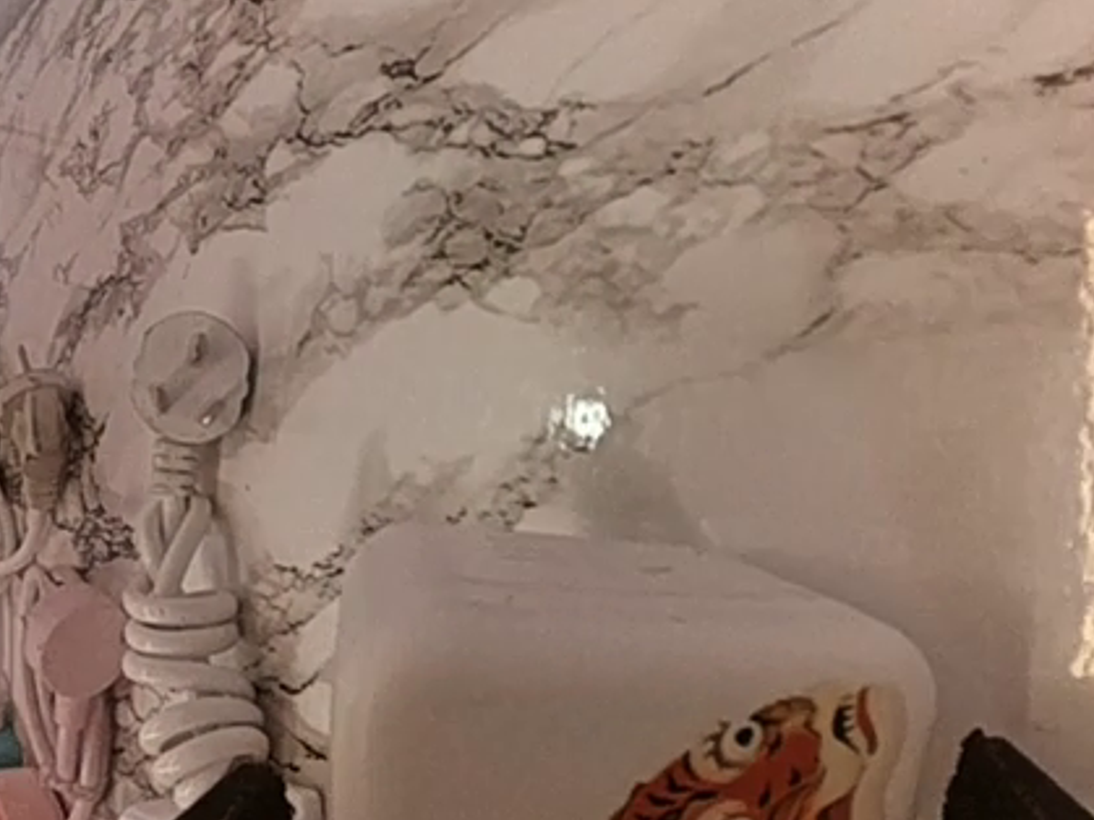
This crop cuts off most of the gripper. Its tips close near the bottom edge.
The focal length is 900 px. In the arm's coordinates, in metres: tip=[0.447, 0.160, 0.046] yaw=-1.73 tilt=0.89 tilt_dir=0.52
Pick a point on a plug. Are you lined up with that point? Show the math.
Plug: pixel (191, 377)
Going straight down, the gripper lands at: (612, 815)
Offset right in the picture ≈ -0.148 m
Offset up in the picture ≈ 0.071 m
Picture right, in the arm's axes = (cos(yaw), sin(yaw)) = (cos(-1.73), sin(-1.73)) = (-0.159, -0.987)
Picture up, in the arm's axes = (-sin(yaw), cos(yaw)) = (0.987, -0.159)
Move = offset right * picture right + offset up * picture up = -0.148 * (-0.159, -0.987) + 0.071 * (0.987, -0.159) = (0.094, 0.135) m
New position = tip + move = (0.447, 0.160) + (0.094, 0.135) = (0.541, 0.295) m
Distance to move = sqrt(0.094^2 + 0.135^2) = 0.165 m
Lined up (within 0.02 m)? 0.165 >= 0.02, so no
